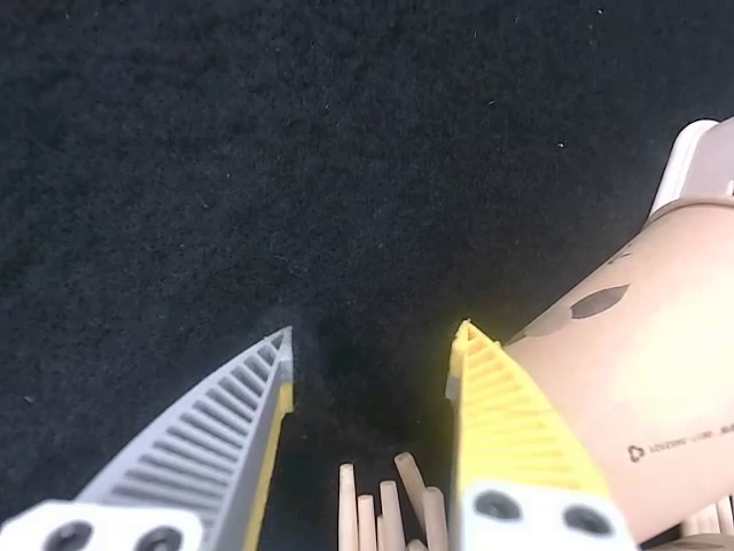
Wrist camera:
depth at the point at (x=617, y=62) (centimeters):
19.1
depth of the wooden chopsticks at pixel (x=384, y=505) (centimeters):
14.4
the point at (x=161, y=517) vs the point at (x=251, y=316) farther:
point at (x=251, y=316)
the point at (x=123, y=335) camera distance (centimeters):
13.6
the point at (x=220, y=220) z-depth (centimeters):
14.6
